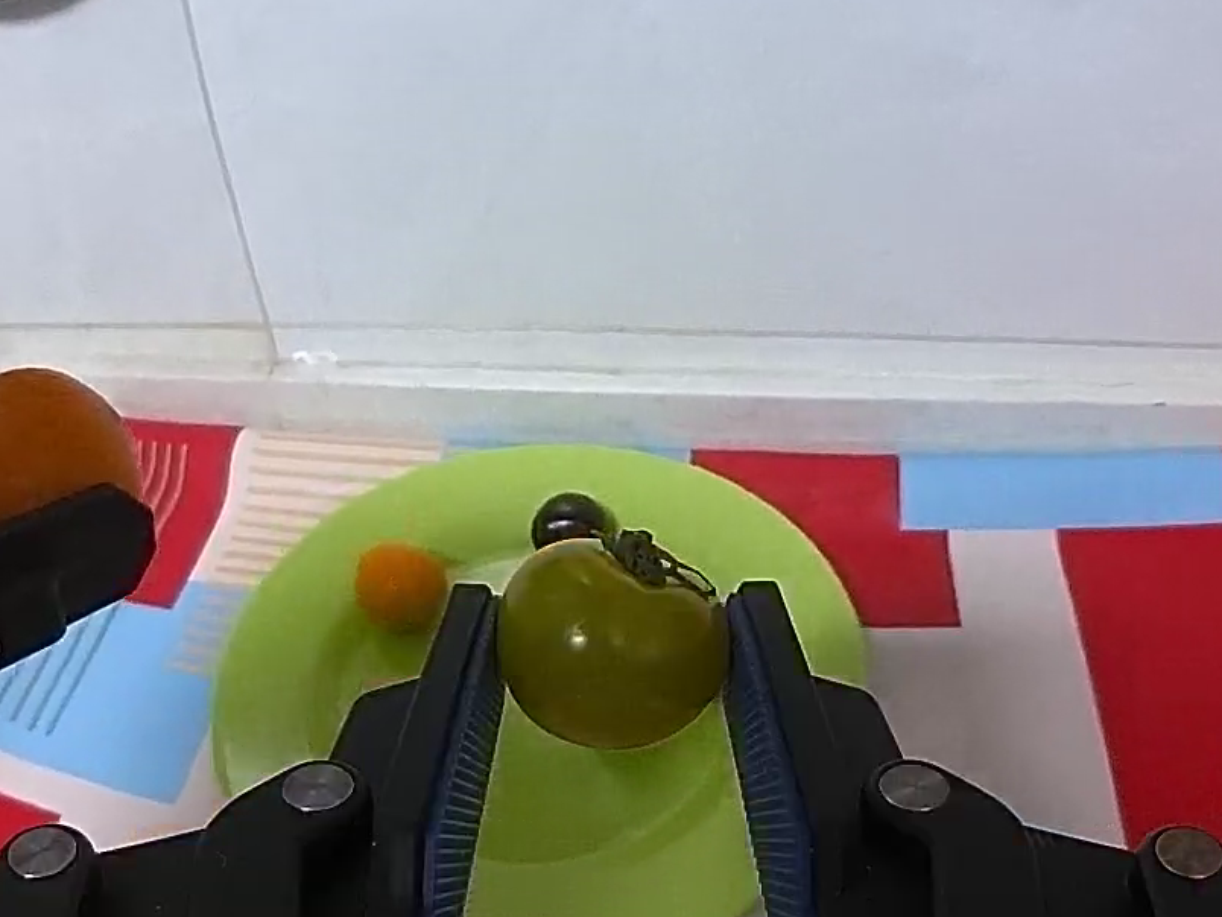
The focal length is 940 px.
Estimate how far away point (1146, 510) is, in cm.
34.1
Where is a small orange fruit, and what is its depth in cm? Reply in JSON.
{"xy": [20, 441], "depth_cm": 12.8}
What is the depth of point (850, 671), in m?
0.28
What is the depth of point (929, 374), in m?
0.36
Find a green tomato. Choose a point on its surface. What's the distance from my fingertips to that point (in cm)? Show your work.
Where the fingertips would meet: at (621, 616), depth ~ 12.9 cm
Green tomato: at (602, 654), depth ~ 10.6 cm
Forward = object depth - fingertip depth = 10.6 - 12.9 = -2.3 cm
Right of the fingertips ~ -0.2 cm
Down from the fingertips ~ -0.2 cm
Distance = sqrt(forward**2 + right**2 + down**2) = sqrt((-2.3)**2 + (-0.2)**2 + (-0.2)**2) = 2.3 cm
